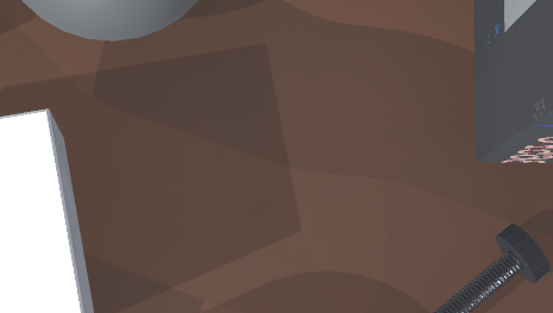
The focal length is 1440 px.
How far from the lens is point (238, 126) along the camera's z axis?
0.46 m

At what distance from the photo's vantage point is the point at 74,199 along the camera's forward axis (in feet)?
1.47

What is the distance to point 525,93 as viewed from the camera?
39.4 cm

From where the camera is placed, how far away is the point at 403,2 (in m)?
0.47

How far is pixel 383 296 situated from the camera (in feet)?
1.48

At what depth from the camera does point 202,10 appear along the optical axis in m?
0.46

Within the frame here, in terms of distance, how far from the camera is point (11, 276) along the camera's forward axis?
391 mm

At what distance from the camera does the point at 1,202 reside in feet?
1.29

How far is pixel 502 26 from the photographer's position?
16.67 inches

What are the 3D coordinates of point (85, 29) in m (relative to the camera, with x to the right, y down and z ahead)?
(-0.055, -0.037, 0.417)
